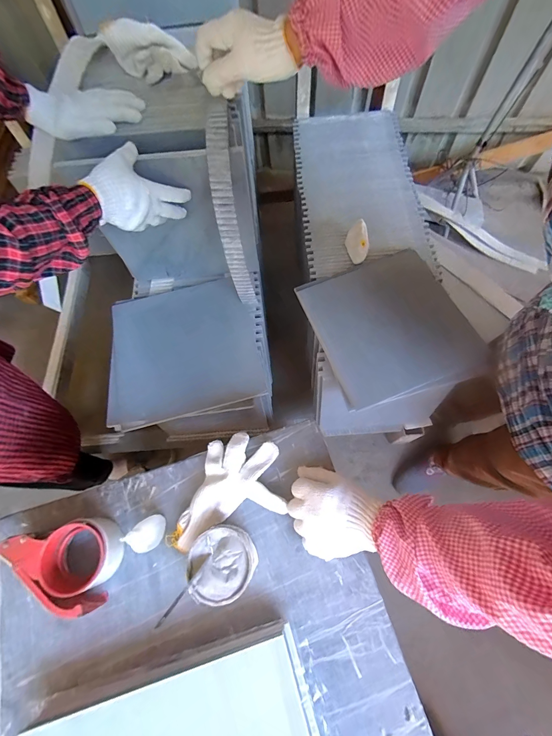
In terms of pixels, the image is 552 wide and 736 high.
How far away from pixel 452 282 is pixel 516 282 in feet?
0.843

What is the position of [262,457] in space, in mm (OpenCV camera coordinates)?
(-21, 133, 467)

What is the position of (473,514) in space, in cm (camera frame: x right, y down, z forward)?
(19.0, 14.1, 30.3)

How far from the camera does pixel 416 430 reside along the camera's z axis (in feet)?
3.042

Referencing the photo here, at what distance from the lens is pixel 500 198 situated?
1.616m

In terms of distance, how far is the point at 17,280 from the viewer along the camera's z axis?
1.184ft

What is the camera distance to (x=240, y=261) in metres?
0.589

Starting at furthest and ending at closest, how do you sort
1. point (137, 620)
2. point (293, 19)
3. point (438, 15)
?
point (137, 620), point (293, 19), point (438, 15)

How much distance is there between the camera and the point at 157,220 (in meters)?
0.550

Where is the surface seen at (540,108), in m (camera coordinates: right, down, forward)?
(1.160, -1.138, 1.379)

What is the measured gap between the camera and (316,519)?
0.396m

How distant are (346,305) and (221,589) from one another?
0.574 m

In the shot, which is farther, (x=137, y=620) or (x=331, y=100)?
(x=331, y=100)

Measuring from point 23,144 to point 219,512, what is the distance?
1.394m

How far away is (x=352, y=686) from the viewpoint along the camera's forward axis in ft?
1.227

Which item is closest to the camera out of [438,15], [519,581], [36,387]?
[519,581]

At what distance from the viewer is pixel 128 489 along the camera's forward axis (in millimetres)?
474

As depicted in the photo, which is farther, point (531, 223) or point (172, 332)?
point (531, 223)

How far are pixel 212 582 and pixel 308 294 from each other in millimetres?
572

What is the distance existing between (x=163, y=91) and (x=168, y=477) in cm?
68.0

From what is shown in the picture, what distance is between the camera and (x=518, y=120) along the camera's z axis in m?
1.364

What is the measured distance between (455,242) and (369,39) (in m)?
1.277
